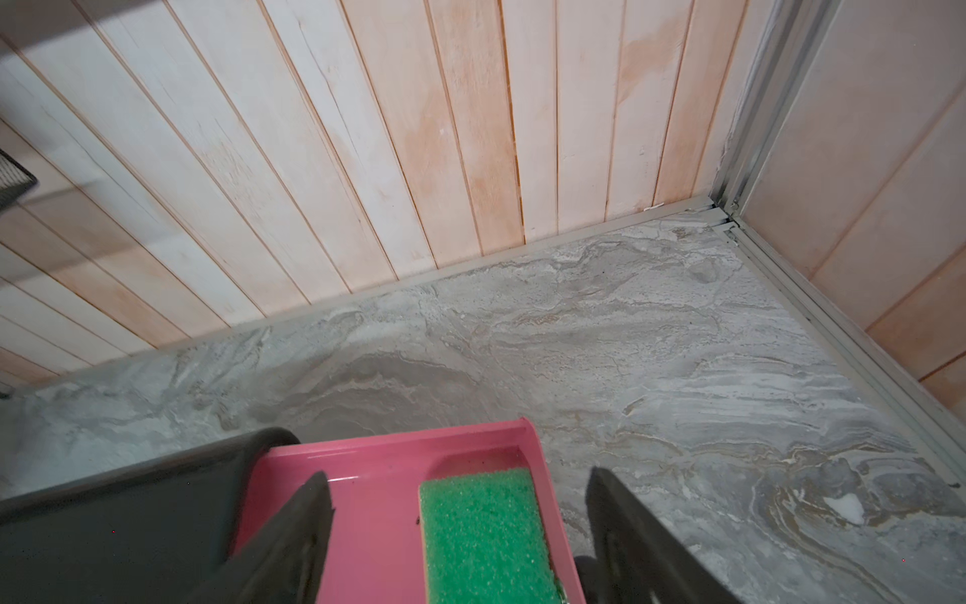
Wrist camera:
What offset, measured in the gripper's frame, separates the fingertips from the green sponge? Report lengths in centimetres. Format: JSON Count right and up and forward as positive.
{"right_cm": 1.2, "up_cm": -10.9, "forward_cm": 4.1}
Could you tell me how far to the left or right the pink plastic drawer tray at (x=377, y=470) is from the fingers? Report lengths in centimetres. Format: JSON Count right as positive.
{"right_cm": -5.6}
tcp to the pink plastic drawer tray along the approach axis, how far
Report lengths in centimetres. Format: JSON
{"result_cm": 8.4}
